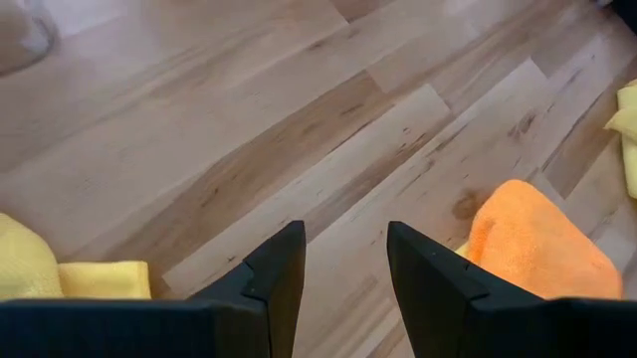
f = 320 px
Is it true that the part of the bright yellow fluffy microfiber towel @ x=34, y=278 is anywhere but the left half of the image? no
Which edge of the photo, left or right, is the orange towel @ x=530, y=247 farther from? left
